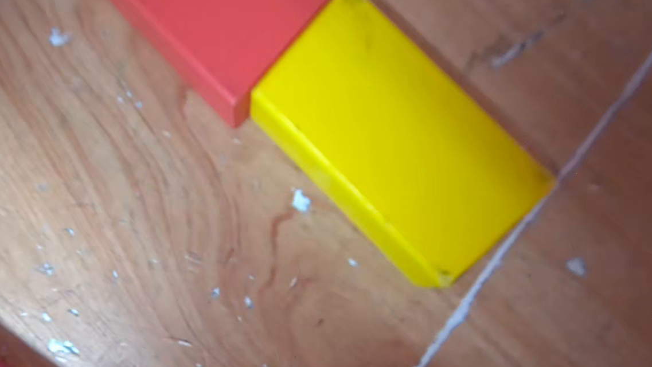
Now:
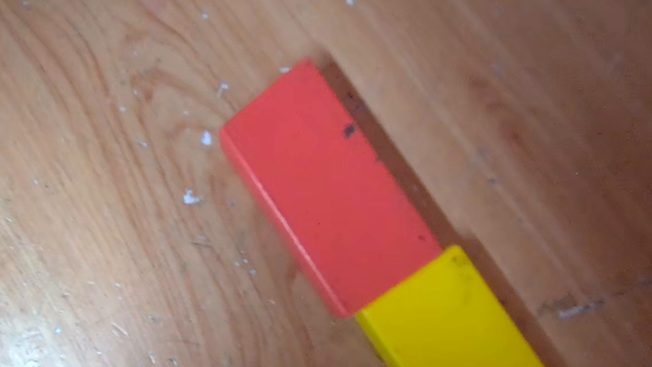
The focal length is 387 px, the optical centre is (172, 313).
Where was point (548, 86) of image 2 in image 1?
out of view
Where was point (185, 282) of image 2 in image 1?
[67, 135]
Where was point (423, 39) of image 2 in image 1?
out of view
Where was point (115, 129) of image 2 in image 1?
out of view
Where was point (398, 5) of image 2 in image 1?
out of view
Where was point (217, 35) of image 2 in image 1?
out of view
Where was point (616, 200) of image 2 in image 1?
out of view
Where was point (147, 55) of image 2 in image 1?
out of view
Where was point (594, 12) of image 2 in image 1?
out of view
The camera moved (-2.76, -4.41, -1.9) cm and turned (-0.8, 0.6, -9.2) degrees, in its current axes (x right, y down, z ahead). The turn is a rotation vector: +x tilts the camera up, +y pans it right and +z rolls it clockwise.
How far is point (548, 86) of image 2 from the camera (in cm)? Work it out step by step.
Same point in image 1: out of view, so can't triangulate
Depth ≈ 10.9 cm
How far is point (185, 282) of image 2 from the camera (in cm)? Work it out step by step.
Same point in image 1: (67, 135)
Lens distortion: small, but non-square pixels can throw off triangulation
Depth ≈ 12.9 cm
